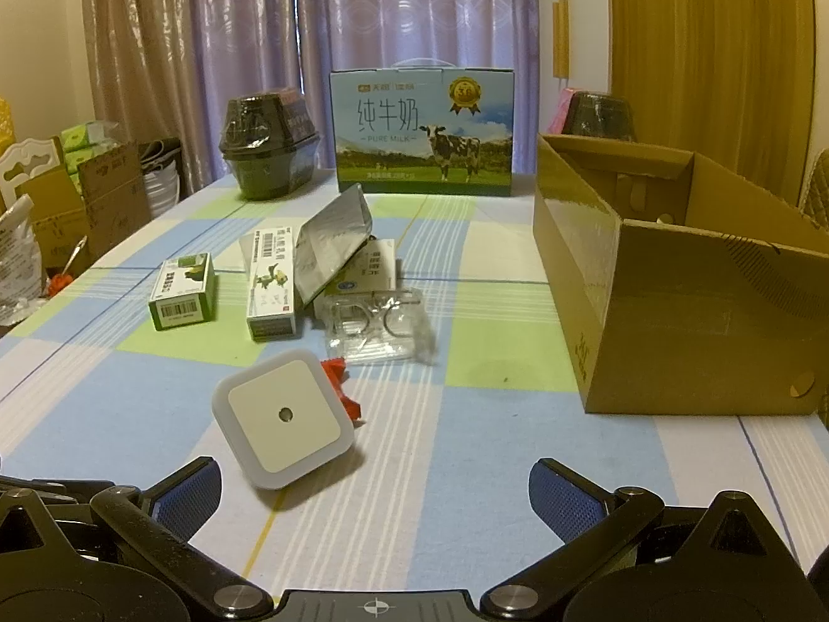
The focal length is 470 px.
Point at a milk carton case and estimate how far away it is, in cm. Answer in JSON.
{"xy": [431, 130], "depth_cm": 64.0}
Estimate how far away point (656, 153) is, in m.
0.45
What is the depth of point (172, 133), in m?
1.63
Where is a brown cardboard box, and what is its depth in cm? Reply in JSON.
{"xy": [731, 309], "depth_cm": 22.2}
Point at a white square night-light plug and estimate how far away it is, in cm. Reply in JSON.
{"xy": [280, 414], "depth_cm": 24.2}
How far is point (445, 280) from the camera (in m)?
0.46
